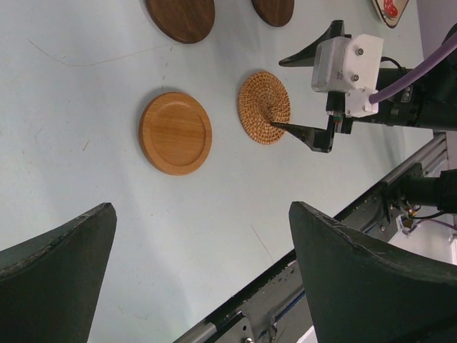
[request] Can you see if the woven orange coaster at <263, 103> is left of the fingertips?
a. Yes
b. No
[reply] b
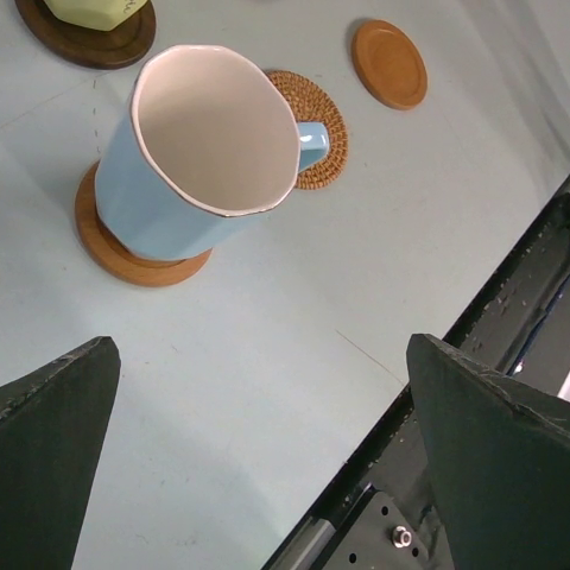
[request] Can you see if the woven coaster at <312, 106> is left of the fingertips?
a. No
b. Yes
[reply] a
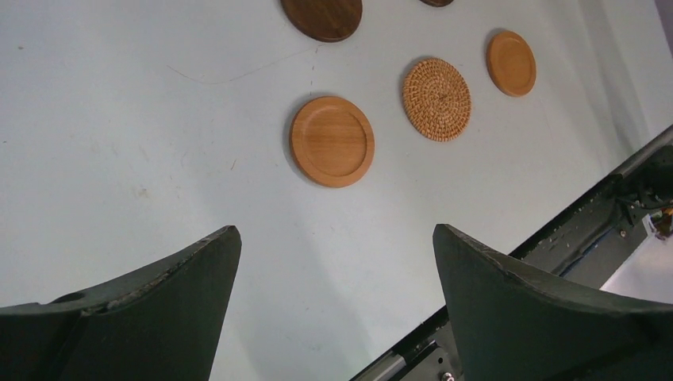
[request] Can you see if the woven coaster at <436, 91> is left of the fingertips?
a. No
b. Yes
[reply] a
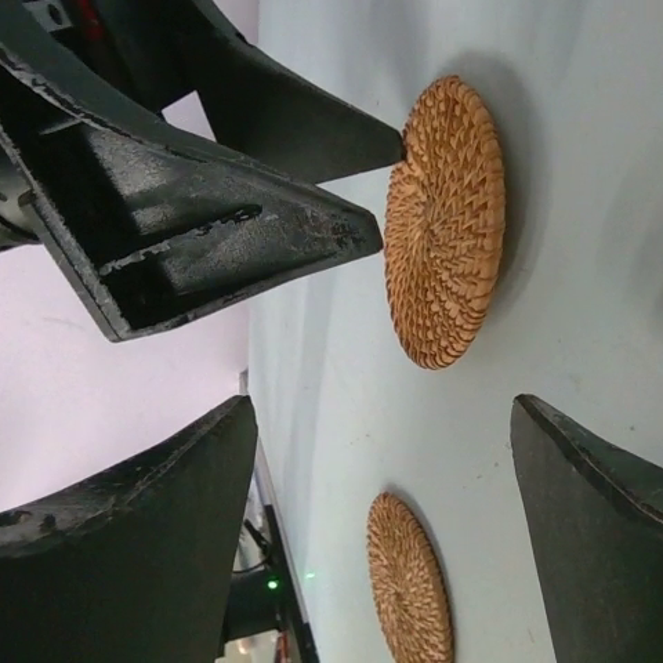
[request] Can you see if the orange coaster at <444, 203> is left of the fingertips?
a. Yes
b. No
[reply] b
